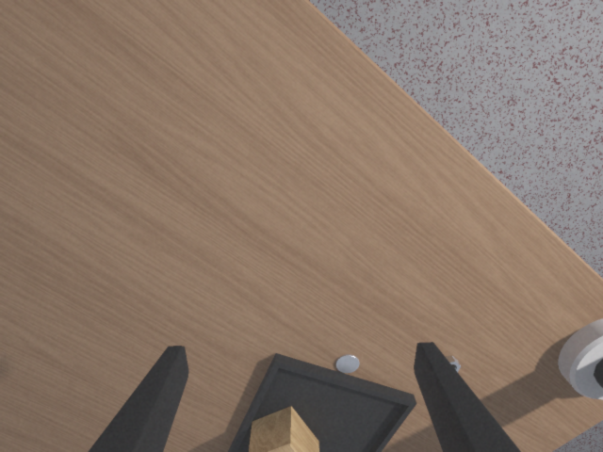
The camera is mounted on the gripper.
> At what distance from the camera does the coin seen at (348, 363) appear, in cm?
36.5
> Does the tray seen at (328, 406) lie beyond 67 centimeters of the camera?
No.
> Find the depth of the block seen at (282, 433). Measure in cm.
36.1
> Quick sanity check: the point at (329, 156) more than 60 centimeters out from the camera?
No.
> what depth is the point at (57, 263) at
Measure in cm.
31.7
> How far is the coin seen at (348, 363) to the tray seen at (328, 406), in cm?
6.0
